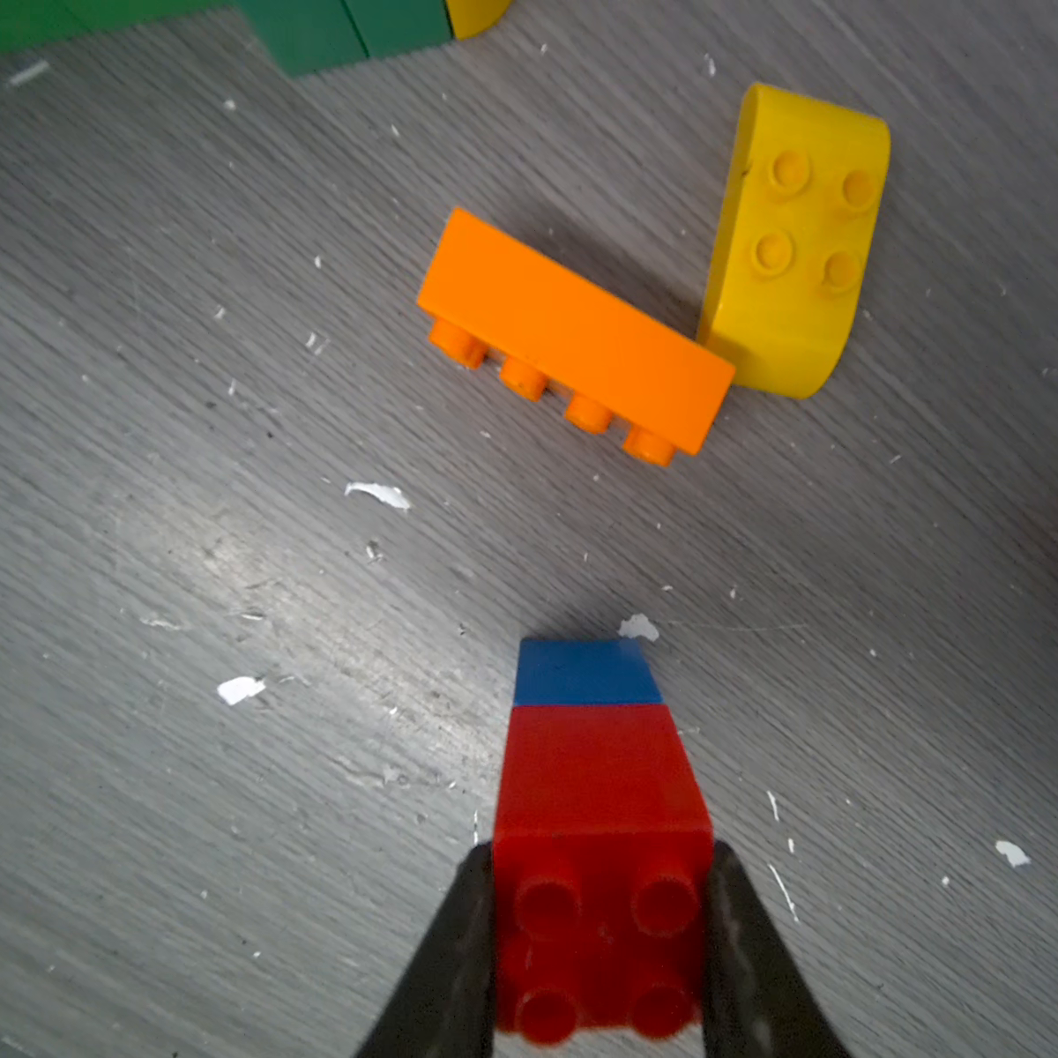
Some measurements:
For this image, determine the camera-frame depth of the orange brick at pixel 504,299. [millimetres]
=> about 114 mm
